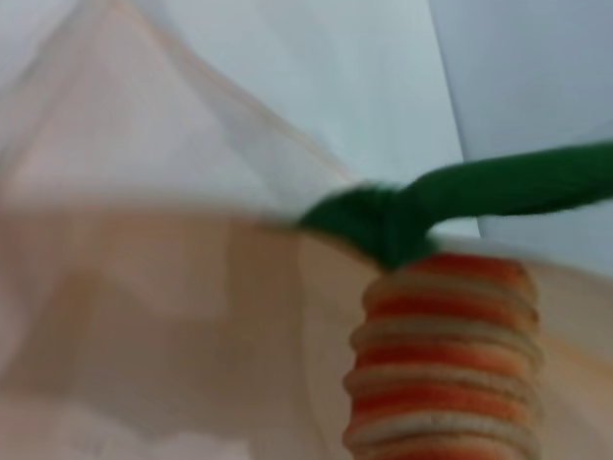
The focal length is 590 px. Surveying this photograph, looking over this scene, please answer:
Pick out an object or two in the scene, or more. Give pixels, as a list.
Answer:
- green handle (462, 194)
- loaf (445, 361)

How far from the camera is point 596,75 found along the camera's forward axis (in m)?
0.476

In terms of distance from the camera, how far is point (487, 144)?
1.792 ft

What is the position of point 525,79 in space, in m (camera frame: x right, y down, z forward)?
(0.193, -0.132, 0.527)

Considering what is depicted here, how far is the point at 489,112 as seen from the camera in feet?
1.808

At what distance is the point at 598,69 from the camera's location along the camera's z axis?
47.6cm

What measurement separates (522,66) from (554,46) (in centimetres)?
3.0

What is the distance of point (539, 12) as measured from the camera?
1.735 ft

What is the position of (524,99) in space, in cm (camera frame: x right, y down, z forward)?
(19.1, -11.4, 52.4)

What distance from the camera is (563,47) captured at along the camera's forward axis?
1.654ft

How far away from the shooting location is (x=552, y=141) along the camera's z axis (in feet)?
1.630

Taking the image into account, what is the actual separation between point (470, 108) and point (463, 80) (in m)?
0.033

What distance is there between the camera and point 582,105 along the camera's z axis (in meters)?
0.482
